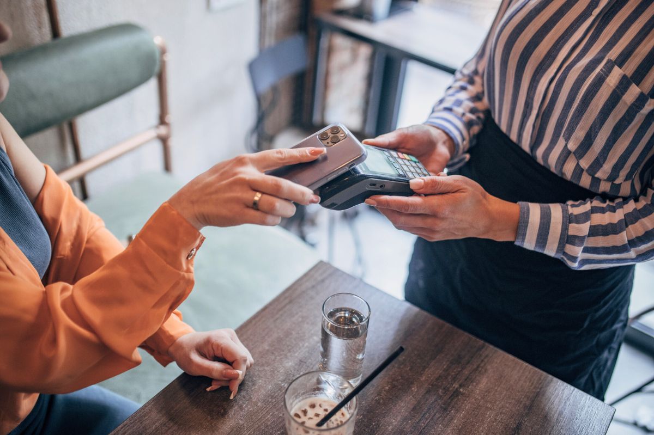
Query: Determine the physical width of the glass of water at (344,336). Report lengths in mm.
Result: Maybe 58 millimeters.
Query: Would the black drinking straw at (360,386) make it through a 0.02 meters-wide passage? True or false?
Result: True
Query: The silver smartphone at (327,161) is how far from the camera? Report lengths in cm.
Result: That's 94.3 centimeters.
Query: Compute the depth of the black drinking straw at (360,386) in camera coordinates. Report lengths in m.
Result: It's roughly 0.847 meters from the lens.
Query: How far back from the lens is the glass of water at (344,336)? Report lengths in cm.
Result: That's 94.0 centimeters.
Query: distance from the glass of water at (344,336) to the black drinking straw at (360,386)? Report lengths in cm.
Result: Roughly 10.3 centimeters.
